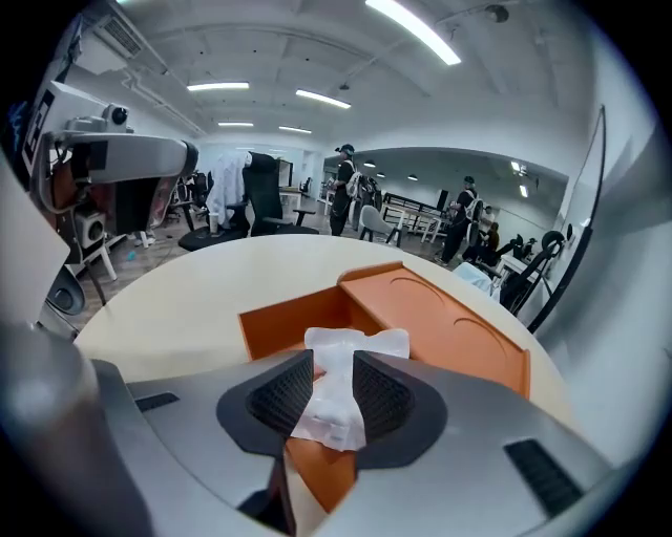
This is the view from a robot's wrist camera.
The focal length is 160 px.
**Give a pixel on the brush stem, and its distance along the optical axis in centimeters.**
not found

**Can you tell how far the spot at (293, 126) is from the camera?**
about 400 cm

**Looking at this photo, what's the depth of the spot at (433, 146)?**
about 228 cm

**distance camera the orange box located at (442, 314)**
about 17 cm

